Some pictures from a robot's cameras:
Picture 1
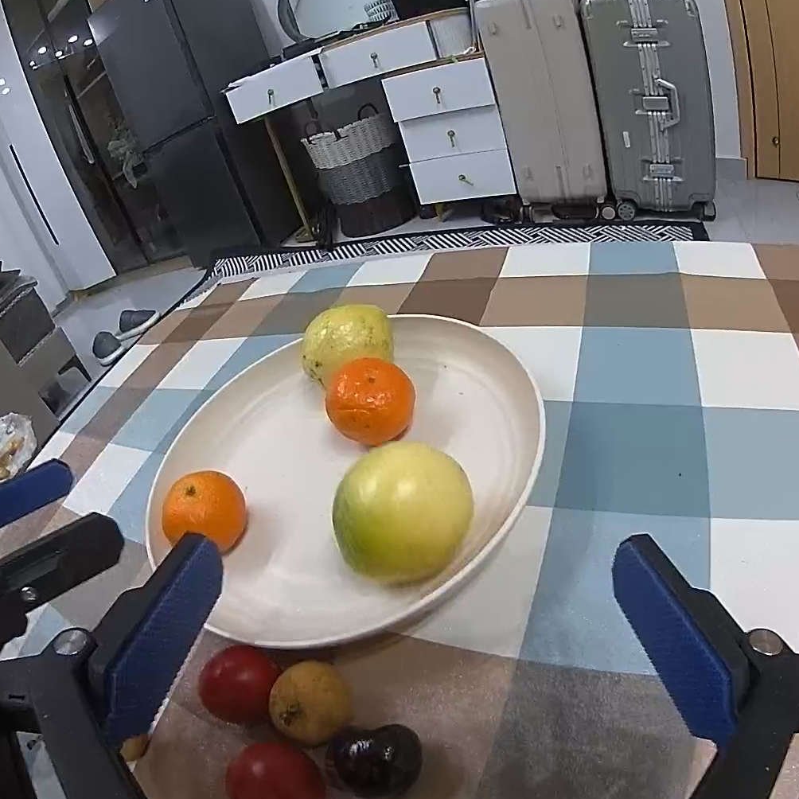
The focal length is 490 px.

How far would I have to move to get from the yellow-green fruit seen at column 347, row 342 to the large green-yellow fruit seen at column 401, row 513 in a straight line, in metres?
0.127 meters
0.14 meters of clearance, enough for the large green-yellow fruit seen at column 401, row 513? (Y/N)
Y
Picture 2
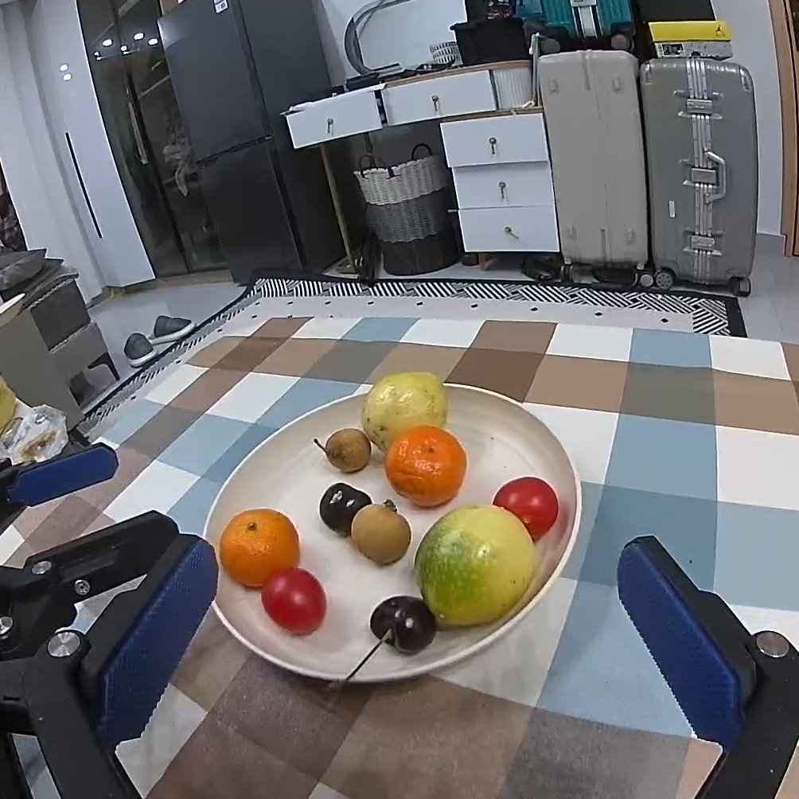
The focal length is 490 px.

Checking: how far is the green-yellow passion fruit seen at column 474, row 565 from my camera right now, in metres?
0.194 meters
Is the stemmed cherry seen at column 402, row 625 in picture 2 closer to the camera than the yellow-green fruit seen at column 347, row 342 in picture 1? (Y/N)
Y
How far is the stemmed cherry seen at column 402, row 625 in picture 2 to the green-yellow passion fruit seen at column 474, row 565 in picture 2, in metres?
0.042 meters
